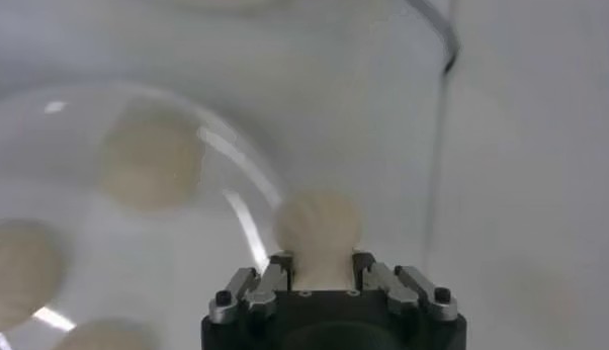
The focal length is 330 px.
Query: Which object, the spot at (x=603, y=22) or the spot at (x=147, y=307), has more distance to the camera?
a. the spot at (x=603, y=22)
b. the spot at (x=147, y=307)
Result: a. the spot at (x=603, y=22)
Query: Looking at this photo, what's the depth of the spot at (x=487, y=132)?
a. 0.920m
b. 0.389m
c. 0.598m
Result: b. 0.389m
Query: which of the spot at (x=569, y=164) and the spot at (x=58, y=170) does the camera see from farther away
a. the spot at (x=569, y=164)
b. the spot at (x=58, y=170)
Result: a. the spot at (x=569, y=164)
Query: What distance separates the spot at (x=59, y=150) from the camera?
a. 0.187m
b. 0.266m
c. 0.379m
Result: b. 0.266m
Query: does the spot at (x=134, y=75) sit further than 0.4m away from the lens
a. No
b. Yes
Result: a. No
